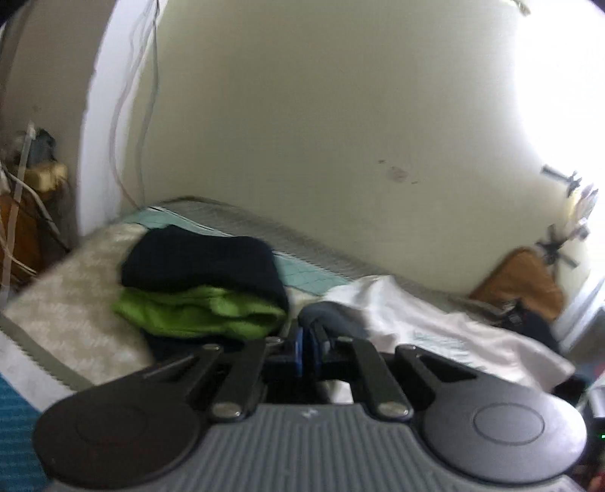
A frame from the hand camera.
- Can you tell me which is farther away, point [95, 214] or point [241, 20]? Format: JSON
- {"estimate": "point [95, 214]"}
- Compute the depth of point [352, 84] in camera coordinates. (Unit: cm) Format: JSON
- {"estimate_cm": 43.7}
- Distance between point [403, 172] and point [199, 328] please
(Unit: cm) Format: JSON
- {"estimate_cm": 45.2}
- How far away from the viewer does point [207, 130] sit (cm)? Format: JSON
- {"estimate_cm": 47.4}
- What's the camera depth reading for point [423, 152] (cm)? Format: JSON
- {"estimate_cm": 49.3}
- Estimate depth: point [403, 172]. (Unit: cm) Format: JSON
- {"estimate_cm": 51.3}
- How far is point [199, 328] from where the picture was taken (cm)? Format: JSON
- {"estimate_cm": 25.7}
